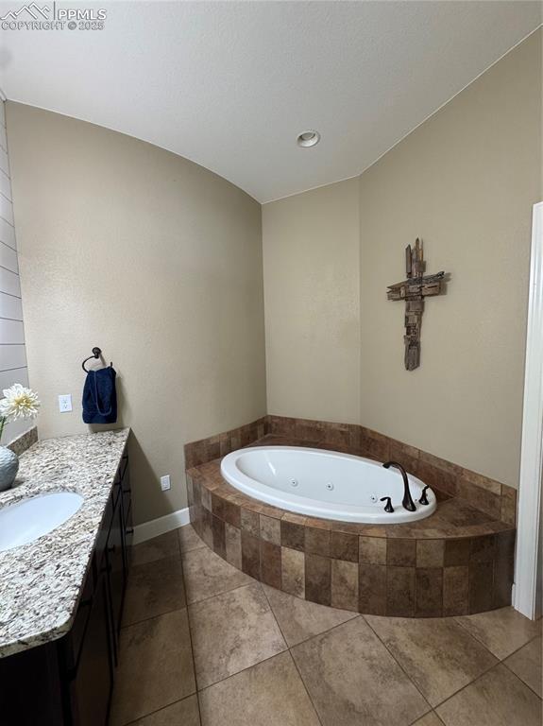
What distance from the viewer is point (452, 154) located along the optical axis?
1.74m

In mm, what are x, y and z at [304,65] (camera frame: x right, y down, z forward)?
(168, -1510, 1483)

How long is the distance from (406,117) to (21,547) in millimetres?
2823

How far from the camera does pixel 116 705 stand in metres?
1.18

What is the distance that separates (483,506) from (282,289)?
7.35 feet

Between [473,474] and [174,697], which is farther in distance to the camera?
[473,474]

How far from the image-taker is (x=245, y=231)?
271 cm

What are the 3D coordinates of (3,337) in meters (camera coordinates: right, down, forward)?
(-1.40, -0.13, 1.53)

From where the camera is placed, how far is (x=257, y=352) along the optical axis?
2.88 meters

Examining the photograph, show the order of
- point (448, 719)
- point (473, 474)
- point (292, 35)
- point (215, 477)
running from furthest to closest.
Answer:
point (215, 477), point (473, 474), point (292, 35), point (448, 719)

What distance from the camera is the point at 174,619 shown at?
155 cm

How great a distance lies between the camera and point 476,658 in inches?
52.1

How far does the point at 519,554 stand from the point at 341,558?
92cm

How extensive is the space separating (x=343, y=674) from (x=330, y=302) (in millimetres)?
2391

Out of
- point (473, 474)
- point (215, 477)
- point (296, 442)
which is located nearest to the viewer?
point (473, 474)

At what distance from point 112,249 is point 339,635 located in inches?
102

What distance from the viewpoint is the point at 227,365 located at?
2.57 meters

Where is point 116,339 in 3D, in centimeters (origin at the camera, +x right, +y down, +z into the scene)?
(-106, -16, 201)

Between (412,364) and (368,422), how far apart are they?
721 millimetres

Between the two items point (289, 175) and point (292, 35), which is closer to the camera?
point (292, 35)

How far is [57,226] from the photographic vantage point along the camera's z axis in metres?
1.79

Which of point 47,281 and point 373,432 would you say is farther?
point 373,432

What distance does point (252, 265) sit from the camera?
9.16 ft
